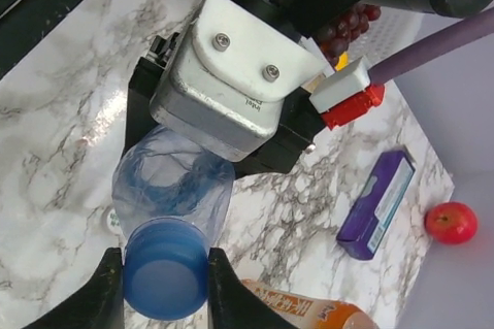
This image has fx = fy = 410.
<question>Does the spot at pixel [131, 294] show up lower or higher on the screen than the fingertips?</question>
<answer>lower</answer>
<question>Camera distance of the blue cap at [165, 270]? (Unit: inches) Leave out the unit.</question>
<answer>5.4</answer>
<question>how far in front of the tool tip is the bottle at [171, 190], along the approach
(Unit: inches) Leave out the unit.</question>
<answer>1.7</answer>
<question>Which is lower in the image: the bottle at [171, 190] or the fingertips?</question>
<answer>the fingertips</answer>
